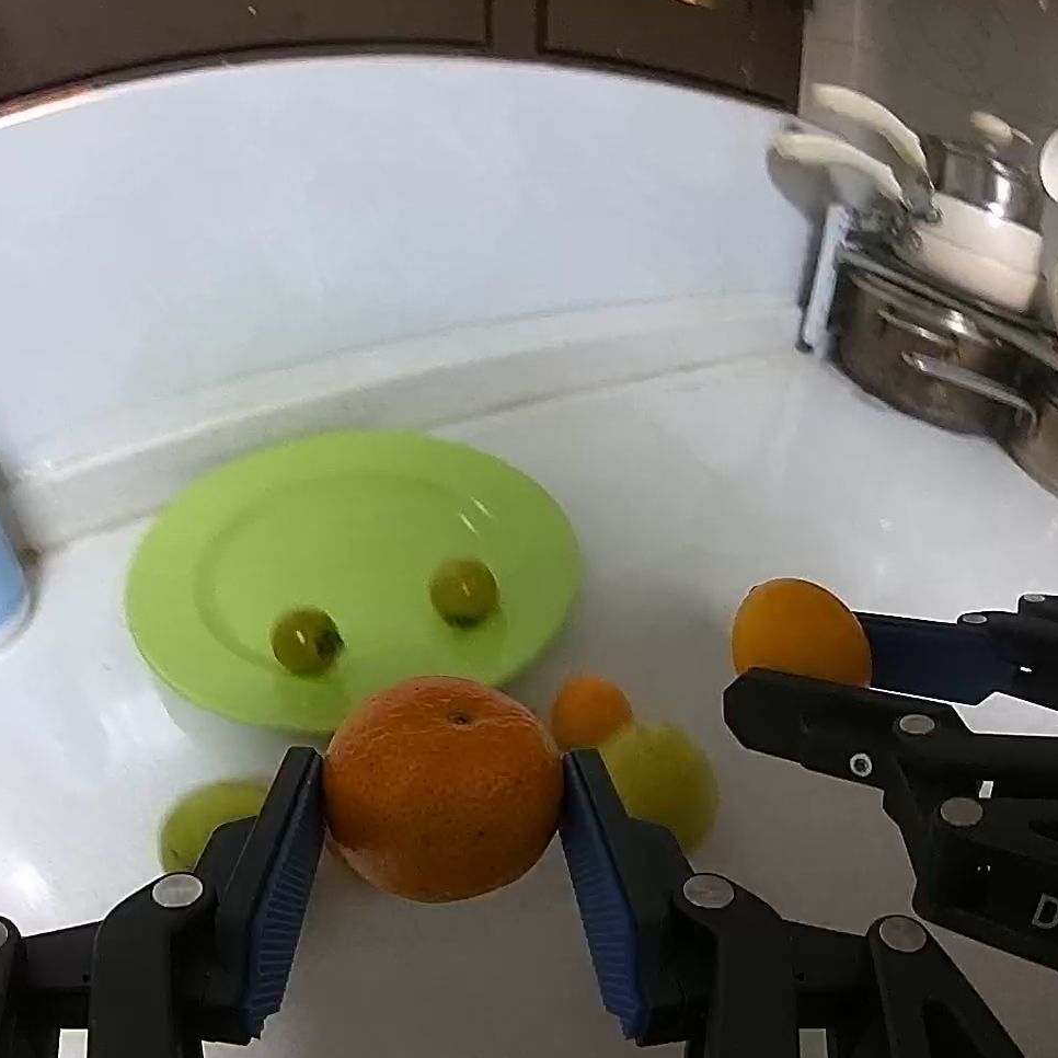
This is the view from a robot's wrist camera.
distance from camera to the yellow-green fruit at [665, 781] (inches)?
About 7.8 inches.
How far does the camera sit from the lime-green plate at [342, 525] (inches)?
About 14.2 inches.
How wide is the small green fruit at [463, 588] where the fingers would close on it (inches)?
About 1.2 inches.
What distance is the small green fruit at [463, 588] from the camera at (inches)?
About 11.5 inches.
